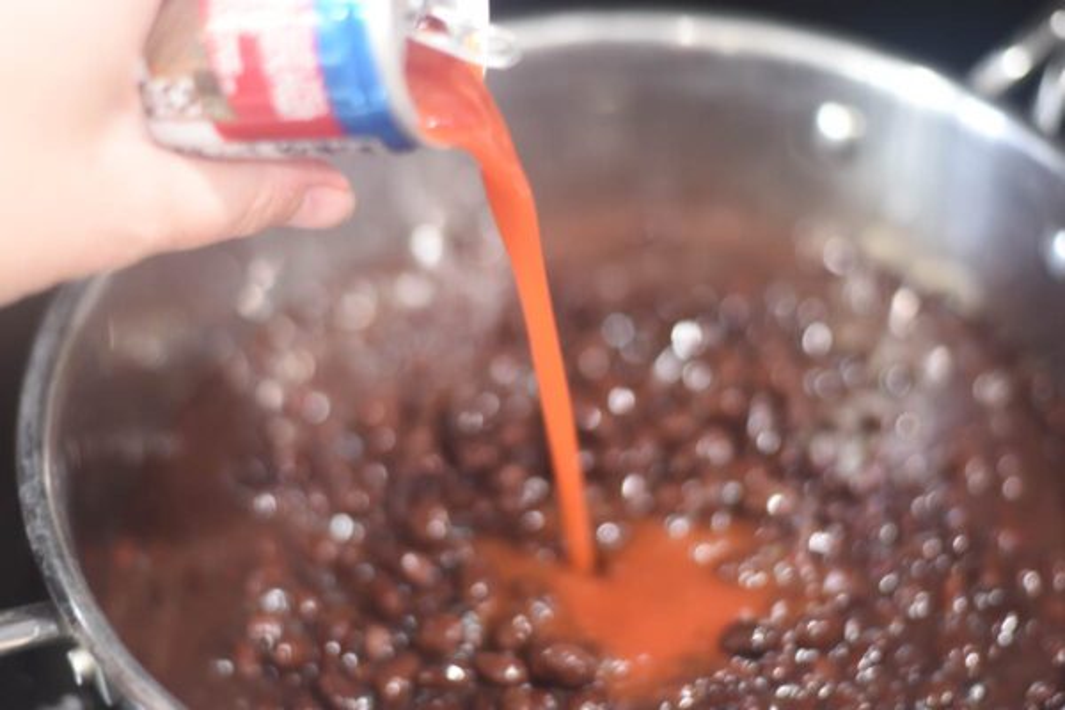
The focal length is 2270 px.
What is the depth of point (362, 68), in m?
0.376
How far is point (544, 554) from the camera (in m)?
0.500
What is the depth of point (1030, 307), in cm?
53.9
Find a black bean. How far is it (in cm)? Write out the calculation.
Pixel: (563, 664)
Opposite edges: (529, 661), (597, 670)
Span in the image = sqrt((597 - 529)**2 + (670 - 661)**2) = 69 px
Physical span ~ 1.4 cm
Distance = focal length * physical span / span in the image = 2270 * 1.4 / 69 = 46.1 cm
